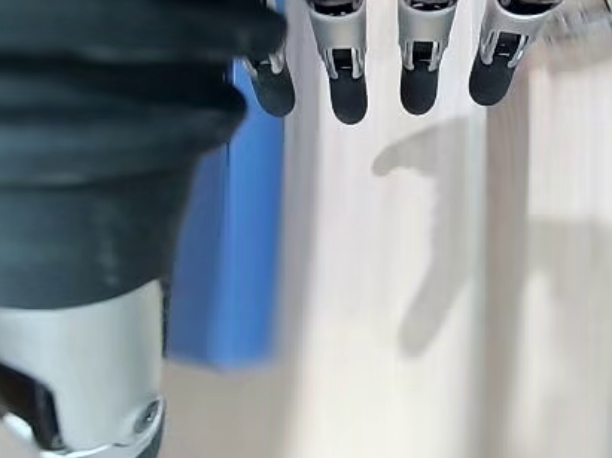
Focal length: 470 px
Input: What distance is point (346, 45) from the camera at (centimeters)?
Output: 14.3 cm
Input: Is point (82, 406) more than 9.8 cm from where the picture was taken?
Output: no
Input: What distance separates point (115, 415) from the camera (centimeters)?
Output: 7.3 cm
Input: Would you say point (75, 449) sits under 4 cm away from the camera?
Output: no
